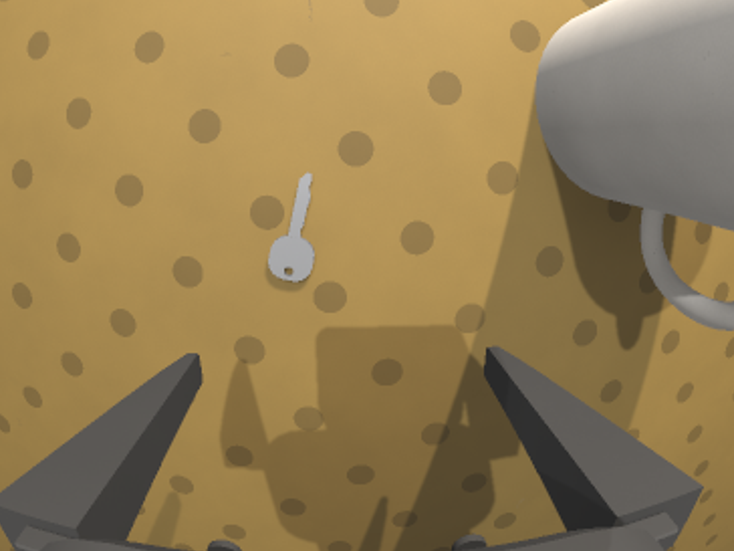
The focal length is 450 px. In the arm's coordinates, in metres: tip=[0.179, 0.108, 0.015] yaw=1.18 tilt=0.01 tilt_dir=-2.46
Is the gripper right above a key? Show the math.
Key: pixel (293, 243)
Going straight down, the gripper lands at: (342, 311)
Error right in the picture ≈ -0.019 m
Error up in the picture ≈ 0.031 m
Picture right, in the arm's axes = (cos(yaw), sin(yaw)) = (cos(1.18), sin(1.18)) = (0.381, 0.925)
Picture up, in the arm's axes = (-sin(yaw), cos(yaw)) = (-0.925, 0.381)
Move = error right × picture right + error up × picture up = -0.019 × (0.381, 0.925) + 0.031 × (-0.925, 0.381) = (-0.036, -0.006) m
Goal = tip + move = (0.179, 0.108) + (-0.036, -0.006) = (0.143, 0.102) m
Distance to move = √((-0.036)² + (-0.006)²) = 0.036 m
Lined up (within 0.02 m)? 0.036 ≥ 0.02, so no
